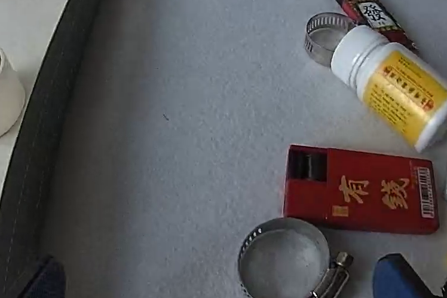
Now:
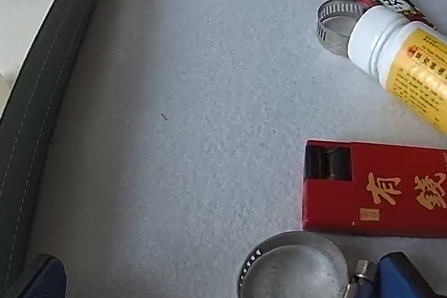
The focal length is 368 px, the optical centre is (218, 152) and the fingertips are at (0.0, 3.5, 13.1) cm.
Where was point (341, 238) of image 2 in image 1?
[317, 229]
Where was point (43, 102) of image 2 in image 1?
[57, 101]
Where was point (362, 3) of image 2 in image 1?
[348, 18]
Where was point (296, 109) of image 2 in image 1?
[282, 115]
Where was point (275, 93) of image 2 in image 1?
[264, 100]
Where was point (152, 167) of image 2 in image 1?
[154, 162]
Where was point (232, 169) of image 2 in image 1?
[225, 167]
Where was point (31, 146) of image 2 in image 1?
[47, 142]
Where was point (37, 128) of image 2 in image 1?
[52, 126]
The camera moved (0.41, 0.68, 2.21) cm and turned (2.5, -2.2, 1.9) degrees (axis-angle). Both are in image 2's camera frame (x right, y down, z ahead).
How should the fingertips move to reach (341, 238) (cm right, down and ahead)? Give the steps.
Match in image 1: (317, 229)
Lens distortion: small
Corrected for the turn = (317, 229) rotated by (-2.5, 2.2, -1.9) degrees = (336, 243)
Shift in x = 336 − 341 = -5 px, too small to triangulate
Depth by eye ≈ 11.9 cm
Right of the camera ≈ 4.2 cm
Down from the camera ≈ 3.0 cm
Offset = (right, down, depth) − fingertips = (4.2, 3.0, 11.9) − (0.0, 3.5, 13.1) = (4.2, -0.5, -1.2) cm
Between the fingers? maybe
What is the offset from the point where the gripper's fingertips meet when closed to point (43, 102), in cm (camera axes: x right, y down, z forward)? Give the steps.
Match in image 1: (57, 101)
Lens distortion: large, but it has little effect on this depth
Corrected for the turn = (57, 101) rotated by (-2.5, 2.2, -1.9) degrees = (73, 123)
Shift in x = 73 − 43 = 30 px
Pixels from centre = 73 − 218 = -145 px
Depth = (focal length × move right − pixels from centre × move ahead) ÷ shift = (368 × 0.41 − (-145) × 2.21) ÷ 30 = (150.88 − (-320.45)) ÷ 30 = 471.33 ÷ 30 = 15.7 cm
Right of the camera ≈ -8.2 cm
Down from the camera ≈ -2.4 cm
Offset = (right, down, depth) − fingertips = (-8.2, -2.4, 15.7) − (0.0, 3.5, 13.1) = (-8.2, -5.9, 2.6) cm
Between the fingers? no
